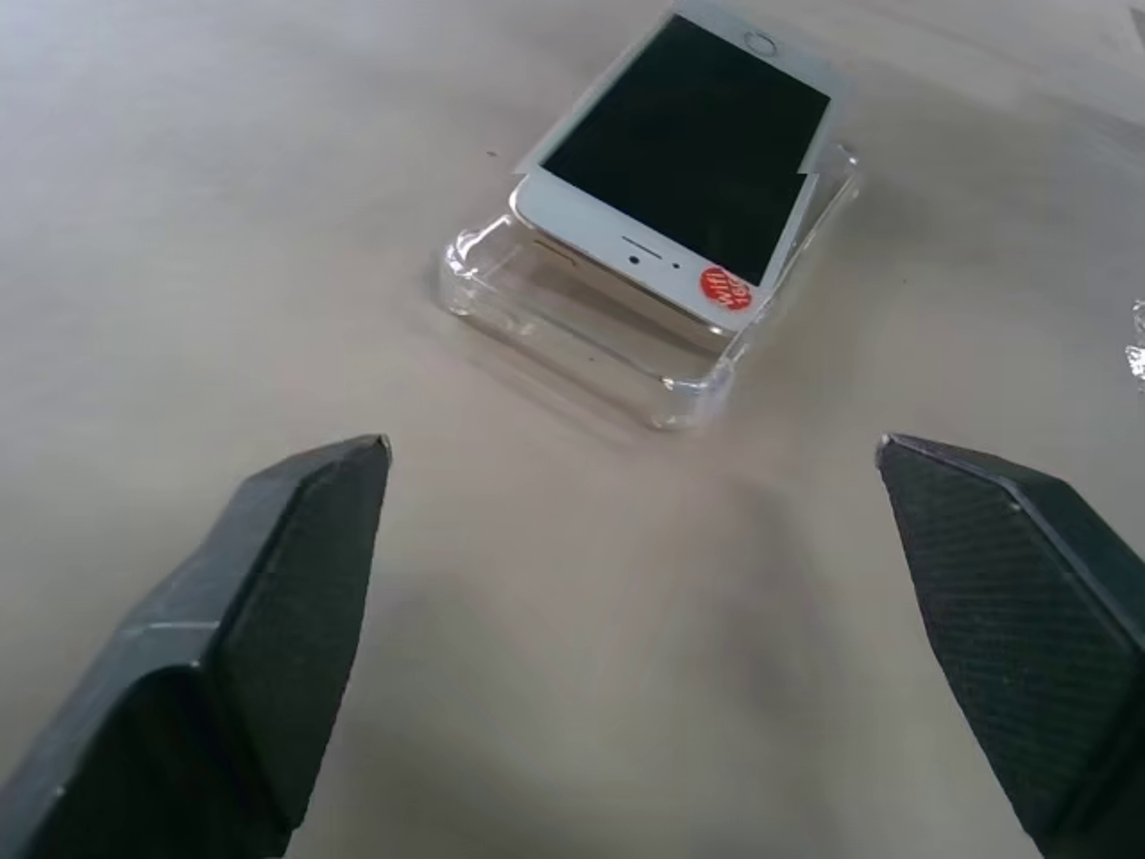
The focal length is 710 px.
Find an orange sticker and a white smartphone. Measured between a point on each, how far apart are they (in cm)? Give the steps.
Orange sticker: at (721, 287), depth ≈ 14.5 cm
White smartphone: at (673, 178), depth ≈ 16.1 cm
Difference in the image plane ≈ 2.9 cm
Depth difference = 16.1 - 14.5 = 1.6 cm
Distance = sqrt(difference in the image plane^2 + depth difference^2) = sqrt(2.9^2 + 1.6^2) = 3.3 cm
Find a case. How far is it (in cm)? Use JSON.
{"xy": [666, 374], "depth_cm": 14.2}
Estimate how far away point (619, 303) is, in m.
0.15
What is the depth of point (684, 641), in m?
0.11
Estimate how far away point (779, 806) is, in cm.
9.1
